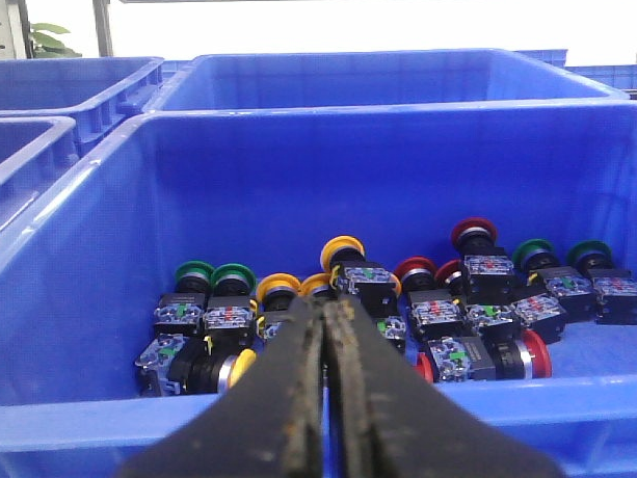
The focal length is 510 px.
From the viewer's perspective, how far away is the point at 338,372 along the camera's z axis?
9.5 centimetres

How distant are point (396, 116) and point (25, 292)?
0.960 feet

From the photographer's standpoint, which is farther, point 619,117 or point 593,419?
point 619,117

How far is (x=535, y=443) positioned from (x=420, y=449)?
12.4cm

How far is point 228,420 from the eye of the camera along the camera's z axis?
7.0 centimetres

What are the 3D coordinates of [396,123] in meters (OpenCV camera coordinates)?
(0.063, -0.094, 0.413)

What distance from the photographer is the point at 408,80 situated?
0.694 metres

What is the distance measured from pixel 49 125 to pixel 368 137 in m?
0.251

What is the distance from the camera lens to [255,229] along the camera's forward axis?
44.9cm

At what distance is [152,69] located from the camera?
0.618m

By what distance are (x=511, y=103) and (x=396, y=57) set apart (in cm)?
29.3

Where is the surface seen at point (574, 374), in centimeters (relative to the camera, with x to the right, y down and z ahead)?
(18.1, 9.6, 37.0)

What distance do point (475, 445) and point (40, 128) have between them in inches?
16.84

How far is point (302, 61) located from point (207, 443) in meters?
0.669

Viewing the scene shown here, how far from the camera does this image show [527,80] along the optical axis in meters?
0.609

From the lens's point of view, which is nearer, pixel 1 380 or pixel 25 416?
pixel 25 416

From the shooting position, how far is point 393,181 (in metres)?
0.436

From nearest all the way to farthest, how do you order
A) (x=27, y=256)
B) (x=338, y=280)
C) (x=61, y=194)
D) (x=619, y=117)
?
1. (x=27, y=256)
2. (x=61, y=194)
3. (x=338, y=280)
4. (x=619, y=117)

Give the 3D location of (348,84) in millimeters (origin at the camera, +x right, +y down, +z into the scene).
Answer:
(41, -212, 694)

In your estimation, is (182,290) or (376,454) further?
(182,290)

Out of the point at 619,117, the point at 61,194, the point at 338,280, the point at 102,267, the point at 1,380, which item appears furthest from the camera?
the point at 619,117

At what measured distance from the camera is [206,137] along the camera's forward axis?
41.0 cm

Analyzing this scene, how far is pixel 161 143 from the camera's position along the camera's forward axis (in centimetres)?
40.6
